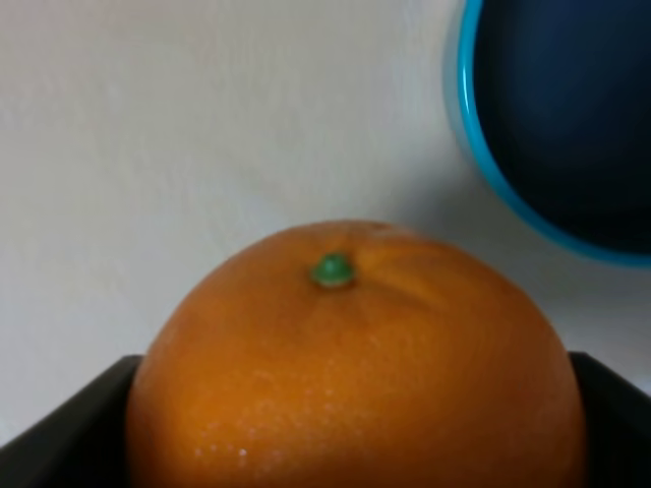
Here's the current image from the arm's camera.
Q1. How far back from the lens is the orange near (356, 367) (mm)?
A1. about 79mm

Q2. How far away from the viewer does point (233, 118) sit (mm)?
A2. about 231mm

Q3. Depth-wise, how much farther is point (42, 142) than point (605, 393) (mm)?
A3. about 146mm

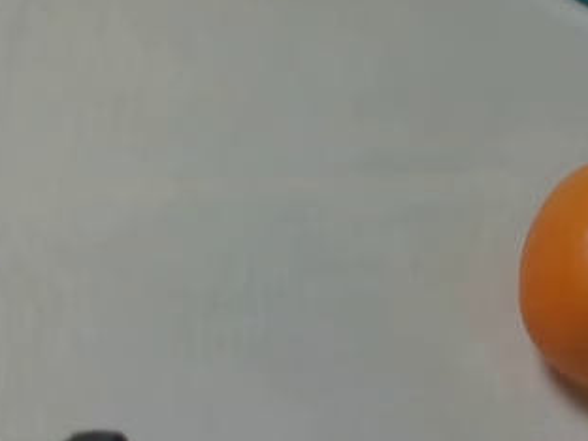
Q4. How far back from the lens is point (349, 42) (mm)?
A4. about 475mm

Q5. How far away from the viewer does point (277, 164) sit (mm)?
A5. about 443mm

